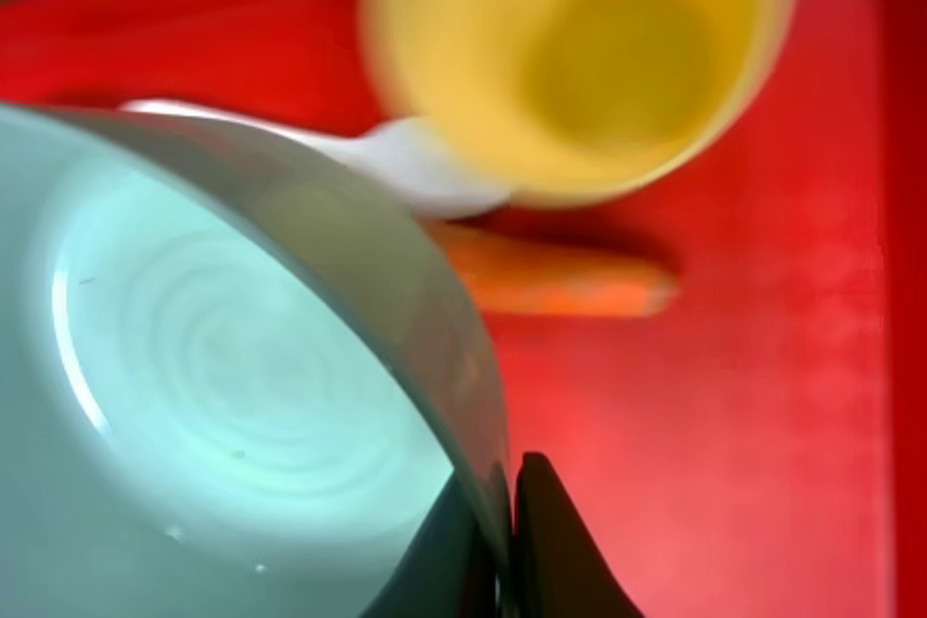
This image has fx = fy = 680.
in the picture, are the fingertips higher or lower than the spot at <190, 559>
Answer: In the picture, the fingertips appear higher than the spot at <190, 559>.
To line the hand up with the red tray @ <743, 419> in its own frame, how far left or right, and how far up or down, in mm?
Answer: Go 71 millimeters right and 64 millimeters down.
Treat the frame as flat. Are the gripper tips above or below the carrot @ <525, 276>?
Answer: The gripper tips appear below the carrot @ <525, 276> in the frame.
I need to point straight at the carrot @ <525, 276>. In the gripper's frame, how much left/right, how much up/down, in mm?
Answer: Move the gripper 5 millimeters right and 23 millimeters down.
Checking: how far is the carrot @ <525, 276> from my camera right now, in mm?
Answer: It's about 198 millimeters away.
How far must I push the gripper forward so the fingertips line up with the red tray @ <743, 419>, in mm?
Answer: The red tray @ <743, 419> is 89 millimeters ahead.
